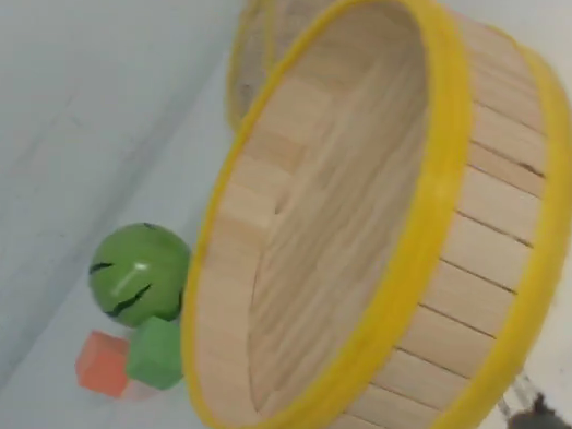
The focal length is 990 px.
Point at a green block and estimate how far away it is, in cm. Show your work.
Position in the image: (155, 342)
Opposite edges: (153, 318), (153, 386)
Apparent size = 386 - 318 = 68 px
Real size: about 4.8 cm
Depth = focal length * real size / apparent size = 990 * 4.8 / 68 = 69.9 cm
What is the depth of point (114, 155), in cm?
94.5
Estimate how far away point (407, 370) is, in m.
0.371
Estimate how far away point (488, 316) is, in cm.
36.9
